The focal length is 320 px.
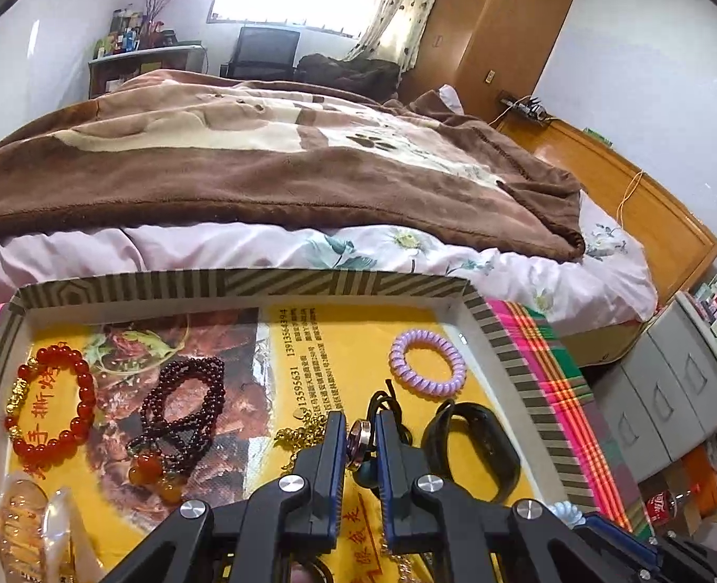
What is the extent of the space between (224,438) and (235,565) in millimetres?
101

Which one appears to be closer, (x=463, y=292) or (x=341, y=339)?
(x=341, y=339)

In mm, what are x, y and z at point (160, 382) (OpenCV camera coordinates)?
(-102, 43, 138)

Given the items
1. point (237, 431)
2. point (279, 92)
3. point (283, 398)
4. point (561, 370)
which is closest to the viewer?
point (237, 431)

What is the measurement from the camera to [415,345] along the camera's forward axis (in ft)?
0.707

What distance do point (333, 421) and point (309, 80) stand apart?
7.188ft

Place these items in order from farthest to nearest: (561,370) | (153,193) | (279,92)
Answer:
(279,92)
(153,193)
(561,370)

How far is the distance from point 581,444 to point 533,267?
1.351 ft

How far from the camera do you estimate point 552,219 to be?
0.803 meters

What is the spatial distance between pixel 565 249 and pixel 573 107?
53.68 inches

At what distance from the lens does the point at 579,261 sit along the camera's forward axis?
0.663 metres

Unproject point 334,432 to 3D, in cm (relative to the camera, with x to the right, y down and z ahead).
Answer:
(-0.8, 4.6, 9.9)

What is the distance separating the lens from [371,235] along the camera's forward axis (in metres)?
0.413

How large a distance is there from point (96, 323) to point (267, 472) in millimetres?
144

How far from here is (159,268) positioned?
0.948ft

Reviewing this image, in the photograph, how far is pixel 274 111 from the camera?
75.8 cm

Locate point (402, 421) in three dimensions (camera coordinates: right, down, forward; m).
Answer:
(0.025, 0.072, 0.168)

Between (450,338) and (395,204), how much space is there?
1.077 ft

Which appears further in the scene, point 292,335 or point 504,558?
point 292,335

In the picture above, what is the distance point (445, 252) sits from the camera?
16.93 inches

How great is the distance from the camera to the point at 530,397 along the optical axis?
178 mm

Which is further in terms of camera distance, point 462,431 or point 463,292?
point 463,292

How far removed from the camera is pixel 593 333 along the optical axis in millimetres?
625
